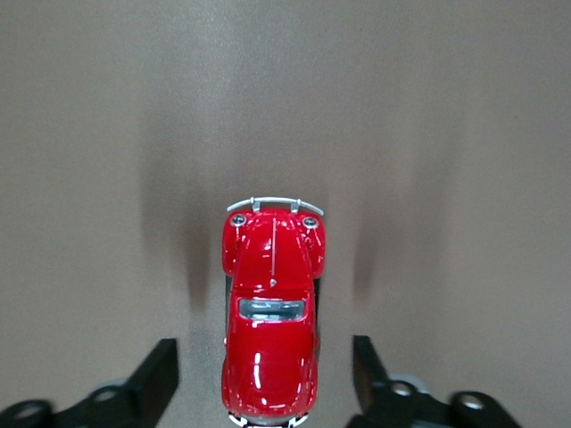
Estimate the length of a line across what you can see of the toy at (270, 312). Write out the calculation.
Actual span ~ 3.7 cm
Edges: (226, 312), (315, 312)
Apparent span = 315 - 226 = 89 px
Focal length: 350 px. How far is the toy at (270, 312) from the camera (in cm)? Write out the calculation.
Distance = focal length * actual span / apparent span = 350 * 3.7 / 89 = 14.6 cm
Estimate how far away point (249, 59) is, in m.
0.150
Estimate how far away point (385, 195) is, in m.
0.164
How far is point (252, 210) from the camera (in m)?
0.152
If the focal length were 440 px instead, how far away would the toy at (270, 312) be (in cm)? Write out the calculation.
Distance = focal length * actual span / apparent span = 440 * 3.7 / 89 = 18.3 cm
